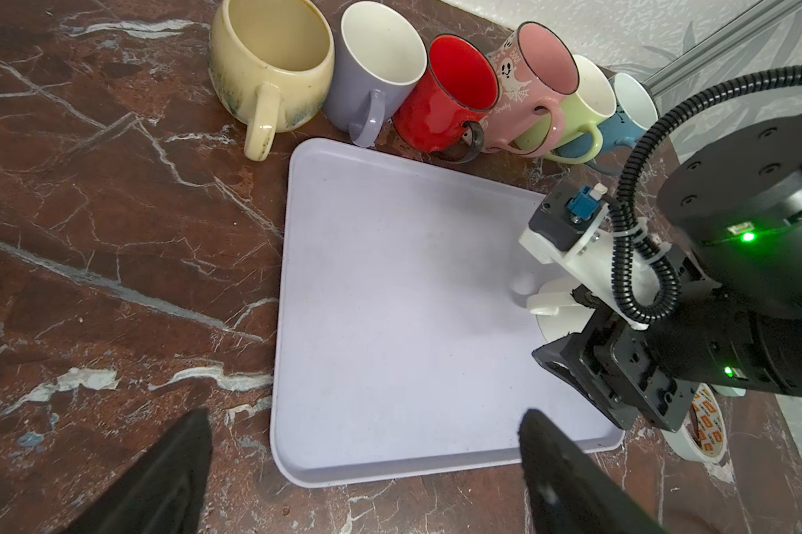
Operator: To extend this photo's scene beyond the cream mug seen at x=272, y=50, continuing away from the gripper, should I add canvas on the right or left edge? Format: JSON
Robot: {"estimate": "left"}
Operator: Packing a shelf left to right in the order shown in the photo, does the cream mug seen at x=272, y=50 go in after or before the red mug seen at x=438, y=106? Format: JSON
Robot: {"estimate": "before"}
